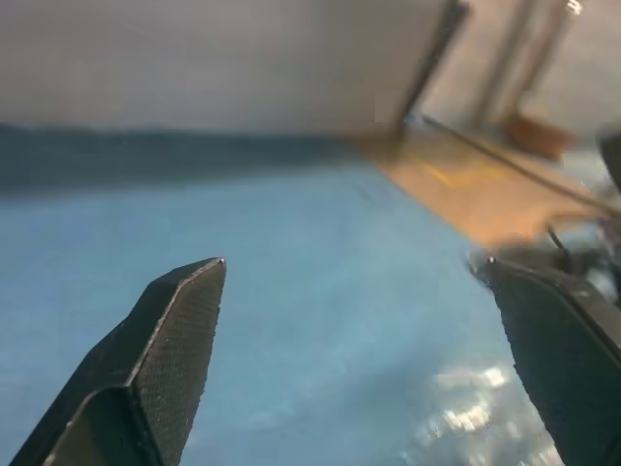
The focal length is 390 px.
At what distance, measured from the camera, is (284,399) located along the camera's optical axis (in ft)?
0.778

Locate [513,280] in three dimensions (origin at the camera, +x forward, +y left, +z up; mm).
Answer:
(90, -47, -11)

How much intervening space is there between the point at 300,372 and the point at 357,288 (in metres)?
0.115

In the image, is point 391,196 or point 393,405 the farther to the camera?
point 391,196

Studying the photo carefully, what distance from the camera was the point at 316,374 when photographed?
0.258 meters

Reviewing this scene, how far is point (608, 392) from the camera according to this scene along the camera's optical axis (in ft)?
0.206

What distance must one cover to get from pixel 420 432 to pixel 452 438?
0.069 ft

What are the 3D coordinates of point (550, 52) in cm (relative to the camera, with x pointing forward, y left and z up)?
(96.9, -60.8, 45.7)

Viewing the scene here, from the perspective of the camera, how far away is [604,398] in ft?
0.208

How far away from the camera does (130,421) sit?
60 mm

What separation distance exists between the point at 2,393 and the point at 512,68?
1.116m

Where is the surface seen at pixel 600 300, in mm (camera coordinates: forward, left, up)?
(71, -54, -13)

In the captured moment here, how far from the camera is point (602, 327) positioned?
2.56 inches

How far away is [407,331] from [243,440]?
0.527 ft

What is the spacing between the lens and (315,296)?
1.079 ft

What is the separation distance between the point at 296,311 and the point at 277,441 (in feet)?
0.357

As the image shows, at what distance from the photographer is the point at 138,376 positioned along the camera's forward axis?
60 mm

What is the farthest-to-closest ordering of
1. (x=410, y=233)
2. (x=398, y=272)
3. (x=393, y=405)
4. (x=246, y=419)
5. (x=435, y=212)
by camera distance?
(x=435, y=212) → (x=410, y=233) → (x=398, y=272) → (x=393, y=405) → (x=246, y=419)

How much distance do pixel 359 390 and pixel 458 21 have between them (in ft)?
2.353

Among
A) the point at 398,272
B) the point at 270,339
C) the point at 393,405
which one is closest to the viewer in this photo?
the point at 393,405

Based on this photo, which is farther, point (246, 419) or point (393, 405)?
point (393, 405)

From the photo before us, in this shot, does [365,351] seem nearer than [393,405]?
No

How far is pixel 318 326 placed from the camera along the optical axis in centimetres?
29.9
